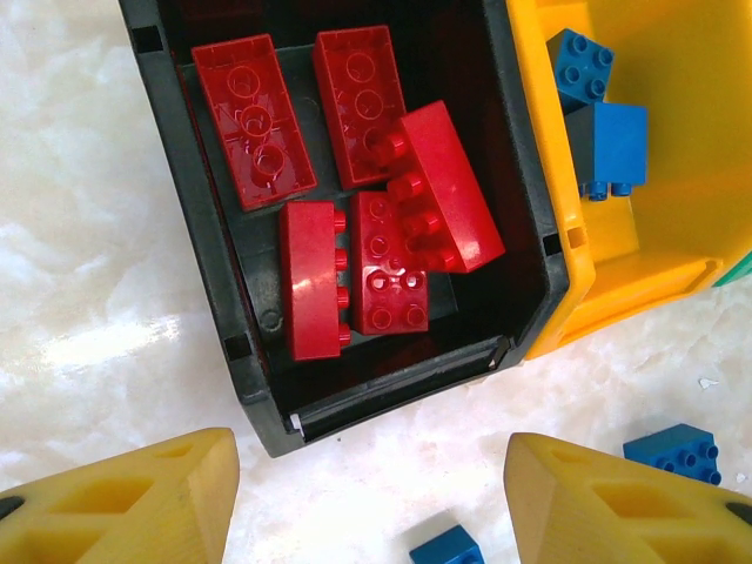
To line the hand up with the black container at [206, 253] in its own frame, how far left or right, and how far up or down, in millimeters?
47 millimeters to the left; 22 millimeters up
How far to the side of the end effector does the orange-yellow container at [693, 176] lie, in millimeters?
160 millimeters to the right
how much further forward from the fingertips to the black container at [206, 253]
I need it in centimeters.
5.3 centimeters
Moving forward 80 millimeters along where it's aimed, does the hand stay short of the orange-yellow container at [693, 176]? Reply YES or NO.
YES
